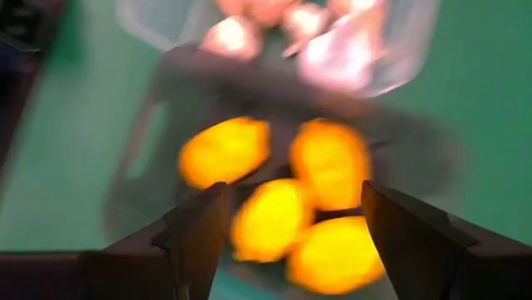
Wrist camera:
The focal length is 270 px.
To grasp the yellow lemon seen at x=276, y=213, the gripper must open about five centimetres.
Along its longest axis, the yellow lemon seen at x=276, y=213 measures eight centimetres.
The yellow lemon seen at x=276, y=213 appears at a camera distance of twenty centimetres.
